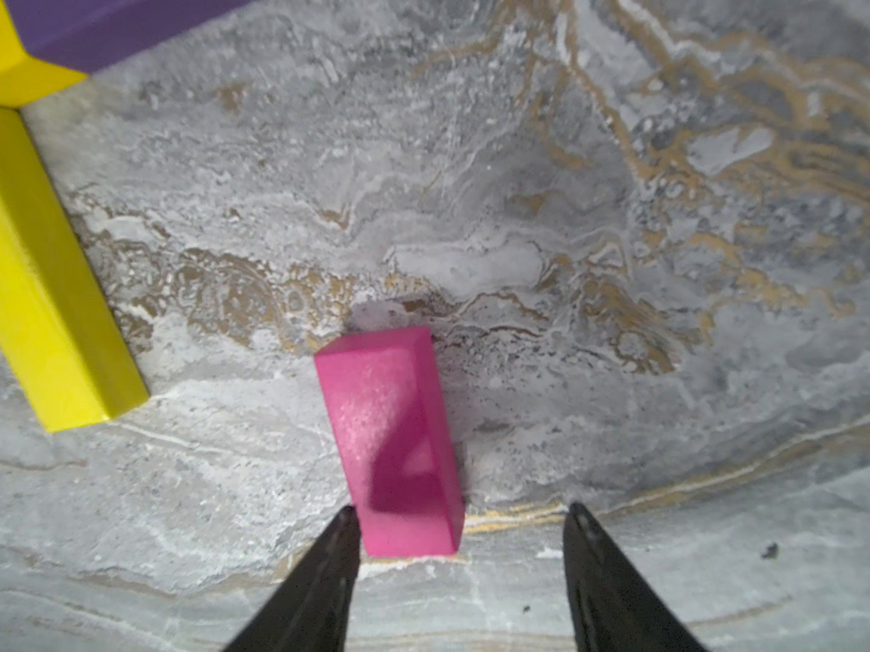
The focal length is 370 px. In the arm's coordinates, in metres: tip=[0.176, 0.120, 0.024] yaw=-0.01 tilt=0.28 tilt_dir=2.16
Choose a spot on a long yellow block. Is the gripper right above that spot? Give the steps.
Long yellow block: at (33, 270)
Spot straight below the gripper: (477, 477)
Gap right in the image ≈ -0.130 m
Gap up in the image ≈ 0.059 m
Image right, in the arm's axes = (cos(yaw), sin(yaw)) = (cos(-0.01), sin(-0.01)) = (1.000, -0.010)
Image up, in the arm's axes = (-sin(yaw), cos(yaw)) = (0.010, 1.000)
Move = gap right × image right + gap up × image up = -0.130 × (1.000, -0.010) + 0.059 × (0.010, 1.000) = (-0.129, 0.060) m
Target = tip + move = (0.176, 0.120) + (-0.129, 0.060) = (0.047, 0.180) m
Distance to move = √((-0.129)² + 0.060²) = 0.142 m
Lined up (within 0.02 m)? 0.142 ≥ 0.02, so no
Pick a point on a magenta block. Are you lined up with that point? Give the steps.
Magenta block: at (392, 440)
Spot straight below the gripper: (477, 477)
Gap right in the image ≈ -0.020 m
Gap up in the image ≈ 0.020 m
Image right, in the arm's axes = (cos(yaw), sin(yaw)) = (cos(-0.01), sin(-0.01)) = (1.000, -0.010)
Image up, in the arm's axes = (-sin(yaw), cos(yaw)) = (0.010, 1.000)
Move = gap right × image right + gap up × image up = -0.020 × (1.000, -0.010) + 0.020 × (0.010, 1.000) = (-0.020, 0.020) m
Target = tip + move = (0.176, 0.120) + (-0.020, 0.020) = (0.156, 0.140) m
Distance to move = √((-0.020)² + 0.020²) = 0.028 m
Lined up (within 0.02 m)? 0.028 ≥ 0.02, so no
